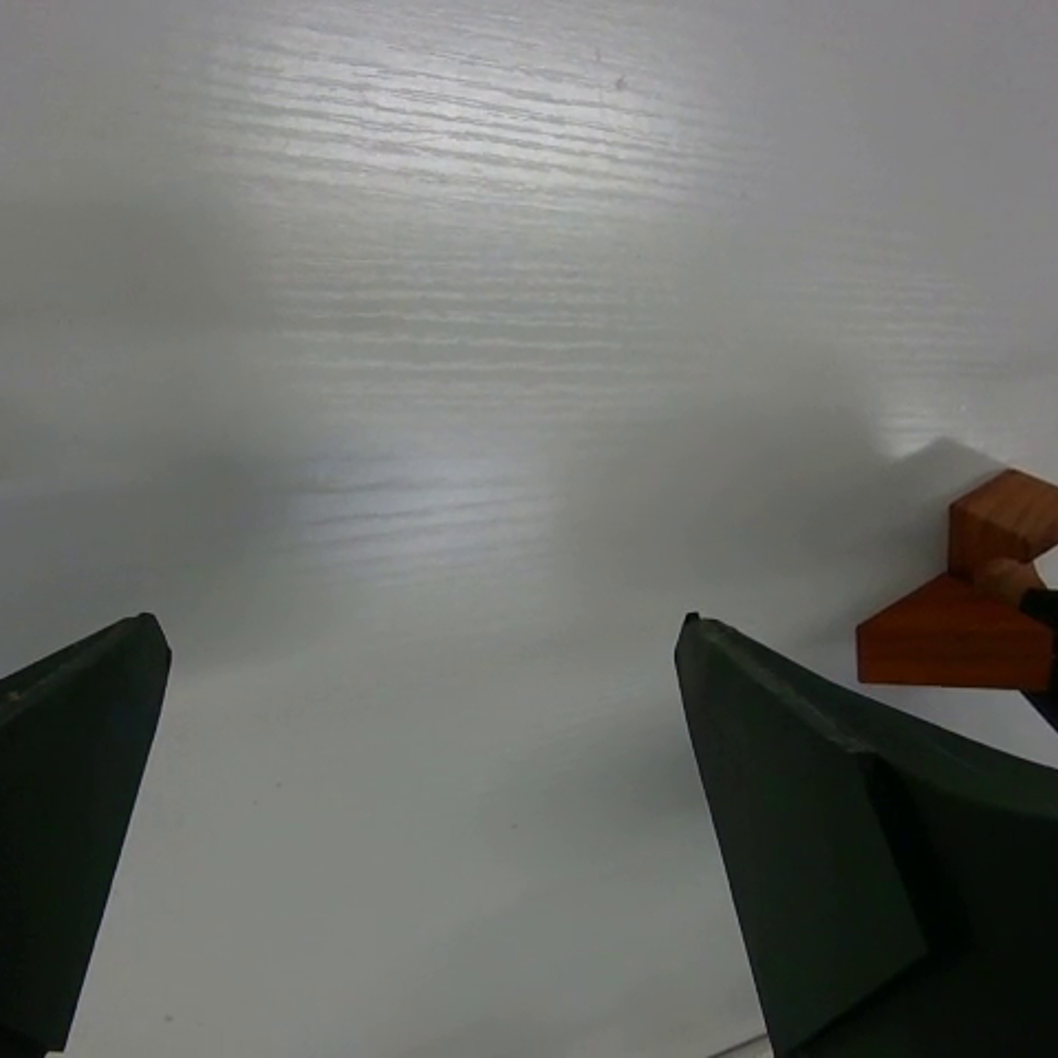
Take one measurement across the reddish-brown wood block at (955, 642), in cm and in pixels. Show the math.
True size ≈ 3.7 cm
Edges: (954, 686), (957, 581)
Size in the image = √((957 − 954)² + (686 − 581)²) = 105 px
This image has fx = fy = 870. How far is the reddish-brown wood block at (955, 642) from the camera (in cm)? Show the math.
Depth = focal length × true size / size in the image = 870 × 3.7 / 105 = 30.7 cm
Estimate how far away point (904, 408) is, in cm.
26.1
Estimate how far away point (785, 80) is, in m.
0.20
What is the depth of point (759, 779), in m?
0.11
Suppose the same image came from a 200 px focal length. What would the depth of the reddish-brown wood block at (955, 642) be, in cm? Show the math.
Depth = focal length × true size / size in the image = 200 × 3.7 / 105 = 7.0 cm
